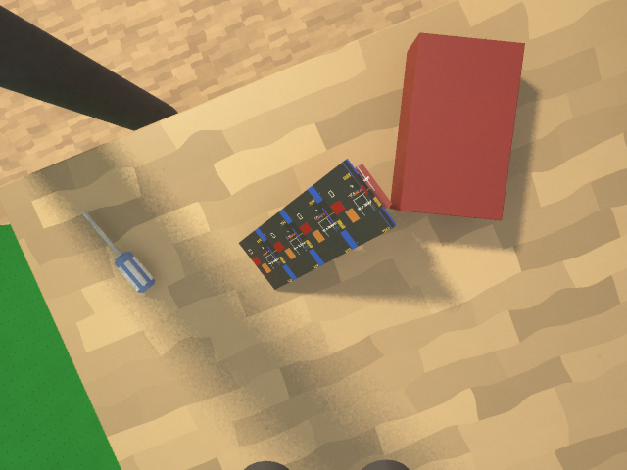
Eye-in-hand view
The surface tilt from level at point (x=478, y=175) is 0 deg.
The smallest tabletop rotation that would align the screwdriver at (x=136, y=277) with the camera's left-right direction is 51 deg.
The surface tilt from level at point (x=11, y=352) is 90 deg.
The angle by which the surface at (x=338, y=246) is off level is 49 deg.
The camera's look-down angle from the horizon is 85 deg.
